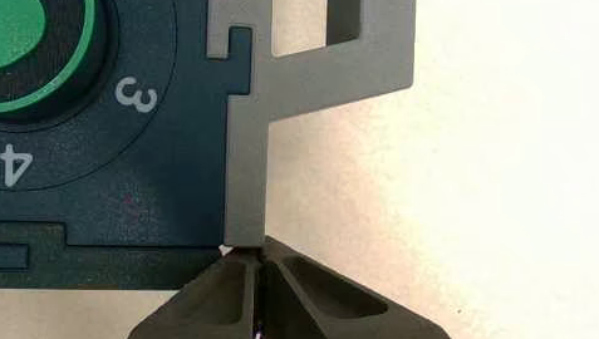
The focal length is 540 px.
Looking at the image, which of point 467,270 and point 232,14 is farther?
point 467,270

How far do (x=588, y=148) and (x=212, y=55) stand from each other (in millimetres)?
195

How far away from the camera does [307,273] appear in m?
0.112

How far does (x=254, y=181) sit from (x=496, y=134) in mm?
150

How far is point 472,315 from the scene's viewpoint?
9.48 inches

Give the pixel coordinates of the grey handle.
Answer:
(348,0)

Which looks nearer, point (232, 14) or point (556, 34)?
point (232, 14)

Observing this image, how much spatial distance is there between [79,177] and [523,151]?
0.636ft

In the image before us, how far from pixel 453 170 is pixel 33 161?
17.6cm

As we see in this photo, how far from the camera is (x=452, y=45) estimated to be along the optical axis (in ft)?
0.776

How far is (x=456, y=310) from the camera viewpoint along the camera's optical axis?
9.41 inches

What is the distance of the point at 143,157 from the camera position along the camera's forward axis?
0.390 ft

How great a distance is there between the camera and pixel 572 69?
0.250 meters

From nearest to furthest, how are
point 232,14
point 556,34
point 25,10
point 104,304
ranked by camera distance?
1. point 25,10
2. point 232,14
3. point 104,304
4. point 556,34

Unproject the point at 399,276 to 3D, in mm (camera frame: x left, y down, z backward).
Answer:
(-41, 45, -233)

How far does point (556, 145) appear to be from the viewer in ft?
0.816

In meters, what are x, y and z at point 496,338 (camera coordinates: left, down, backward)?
(-0.083, 0.073, -0.244)

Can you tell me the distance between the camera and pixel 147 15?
0.118 metres
